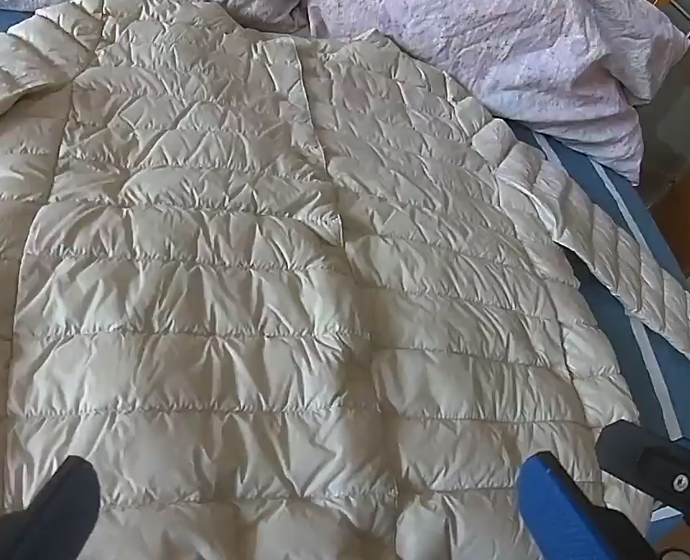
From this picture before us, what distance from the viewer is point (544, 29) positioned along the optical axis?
575 mm

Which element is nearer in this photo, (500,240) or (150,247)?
(150,247)

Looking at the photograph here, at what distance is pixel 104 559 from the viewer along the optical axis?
6.88 inches

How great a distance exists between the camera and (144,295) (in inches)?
10.23

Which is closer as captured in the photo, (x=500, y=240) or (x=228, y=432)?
(x=228, y=432)

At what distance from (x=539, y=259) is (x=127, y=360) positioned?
0.358 m

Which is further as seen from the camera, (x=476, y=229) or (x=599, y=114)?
(x=599, y=114)

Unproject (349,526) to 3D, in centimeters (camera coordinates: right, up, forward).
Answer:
(0.3, -12.2, 23.0)

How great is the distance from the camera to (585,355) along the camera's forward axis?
1.276 ft

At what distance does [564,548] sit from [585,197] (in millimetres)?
585

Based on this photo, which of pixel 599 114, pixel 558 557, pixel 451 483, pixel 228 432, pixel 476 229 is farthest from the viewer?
pixel 599 114

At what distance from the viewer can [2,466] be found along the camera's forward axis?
18.9cm

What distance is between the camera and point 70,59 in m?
0.370

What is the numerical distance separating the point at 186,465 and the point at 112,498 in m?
0.039

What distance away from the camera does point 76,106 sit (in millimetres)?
340

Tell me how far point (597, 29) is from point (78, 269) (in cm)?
69.2

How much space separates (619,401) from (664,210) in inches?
64.13

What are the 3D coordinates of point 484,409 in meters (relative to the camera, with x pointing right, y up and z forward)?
(0.091, -0.083, 0.311)

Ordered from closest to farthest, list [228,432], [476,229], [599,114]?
[228,432]
[476,229]
[599,114]

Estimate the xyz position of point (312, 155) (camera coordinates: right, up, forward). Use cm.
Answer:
(-2.6, 10.2, 40.4)

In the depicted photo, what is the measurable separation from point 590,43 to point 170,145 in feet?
1.875

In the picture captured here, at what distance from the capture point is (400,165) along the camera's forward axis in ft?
1.478

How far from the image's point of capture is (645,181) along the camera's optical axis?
5.194 feet
